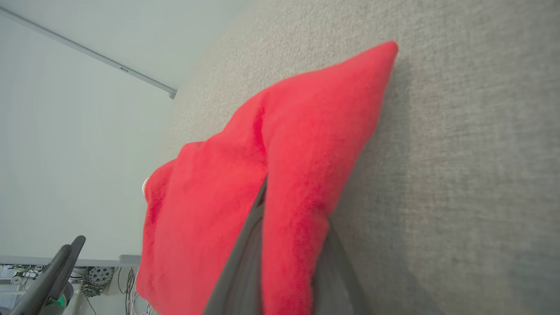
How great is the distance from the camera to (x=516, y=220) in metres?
0.062

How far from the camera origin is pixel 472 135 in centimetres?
7.4

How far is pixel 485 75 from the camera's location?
0.245 feet

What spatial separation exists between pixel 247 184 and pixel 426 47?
10.4 cm

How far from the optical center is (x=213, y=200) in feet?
0.416

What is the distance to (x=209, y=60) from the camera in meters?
0.329

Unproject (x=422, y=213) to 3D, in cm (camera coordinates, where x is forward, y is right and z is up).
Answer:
(8.0, 5.3, -2.2)

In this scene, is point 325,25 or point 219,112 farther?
point 219,112

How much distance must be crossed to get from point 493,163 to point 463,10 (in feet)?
0.211

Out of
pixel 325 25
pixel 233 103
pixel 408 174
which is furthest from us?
pixel 233 103

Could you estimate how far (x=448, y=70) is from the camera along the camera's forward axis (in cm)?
8.4

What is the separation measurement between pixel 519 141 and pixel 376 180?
0.155 ft

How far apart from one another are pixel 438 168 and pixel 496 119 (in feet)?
0.079

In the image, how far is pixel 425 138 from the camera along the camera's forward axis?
0.084 metres

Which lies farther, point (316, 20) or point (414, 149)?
point (316, 20)

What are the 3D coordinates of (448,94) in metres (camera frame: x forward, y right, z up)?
(0.082, 0.065, 0.023)

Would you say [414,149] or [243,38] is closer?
[414,149]

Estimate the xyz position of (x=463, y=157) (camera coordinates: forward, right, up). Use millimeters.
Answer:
(74, 64, -1)

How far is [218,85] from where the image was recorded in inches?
10.06

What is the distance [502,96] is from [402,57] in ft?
0.138

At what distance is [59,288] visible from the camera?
0.223 metres

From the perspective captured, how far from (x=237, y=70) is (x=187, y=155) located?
0.111m

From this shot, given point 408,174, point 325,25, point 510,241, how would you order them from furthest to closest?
1. point 325,25
2. point 408,174
3. point 510,241
